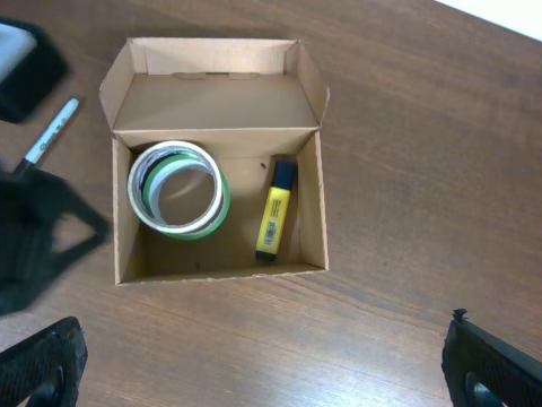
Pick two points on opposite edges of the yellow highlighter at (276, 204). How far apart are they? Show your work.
True size ≈ 11.8 cm
Edge pixels: (264, 259), (286, 161)
Apparent size = √((286 − 264)² + (259 − 161)²) = 100 px
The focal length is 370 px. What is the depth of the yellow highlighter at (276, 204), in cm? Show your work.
Distance from the camera = focal length × true size / apparent size = 370 × 11.8 / 100 = 43.7 cm
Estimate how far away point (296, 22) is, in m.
0.47
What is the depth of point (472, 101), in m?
0.48
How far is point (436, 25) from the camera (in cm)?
48.9
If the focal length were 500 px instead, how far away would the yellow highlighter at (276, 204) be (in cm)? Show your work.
Distance from the camera = focal length × true size / apparent size = 500 × 11.8 / 100 = 59.0 cm
